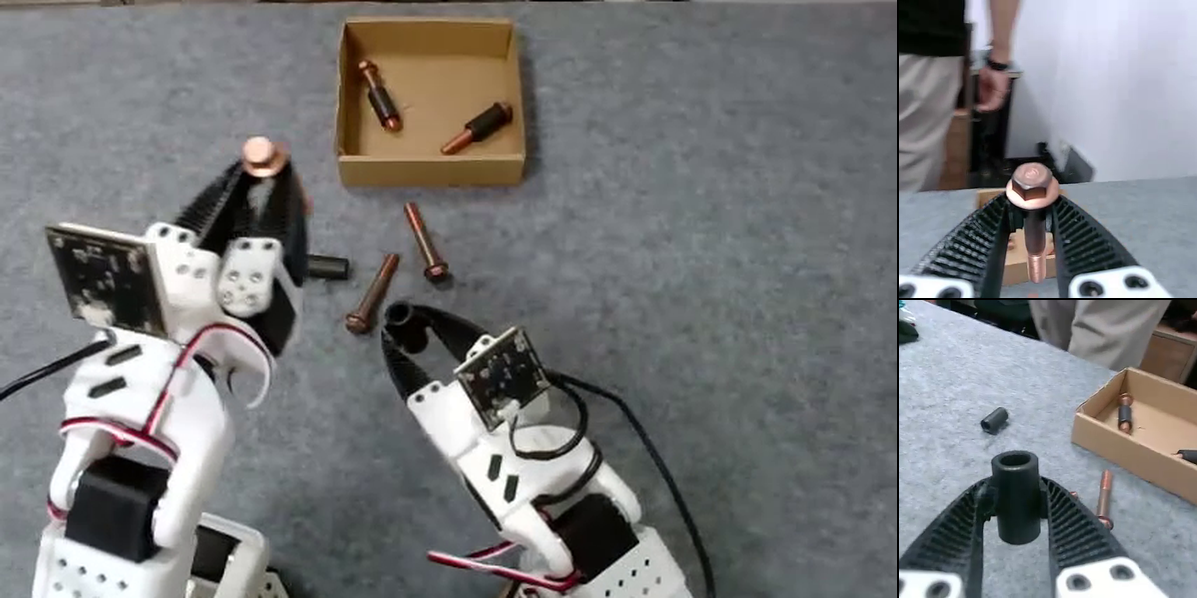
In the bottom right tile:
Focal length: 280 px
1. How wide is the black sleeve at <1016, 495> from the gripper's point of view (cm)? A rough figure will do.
2 cm
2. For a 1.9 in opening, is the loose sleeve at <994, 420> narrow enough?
Yep
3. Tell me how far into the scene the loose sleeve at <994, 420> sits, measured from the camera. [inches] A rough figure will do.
12 in
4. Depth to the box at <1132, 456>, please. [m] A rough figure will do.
0.28 m
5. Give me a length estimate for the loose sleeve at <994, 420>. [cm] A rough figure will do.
4 cm
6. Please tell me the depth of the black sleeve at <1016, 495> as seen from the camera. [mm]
120 mm
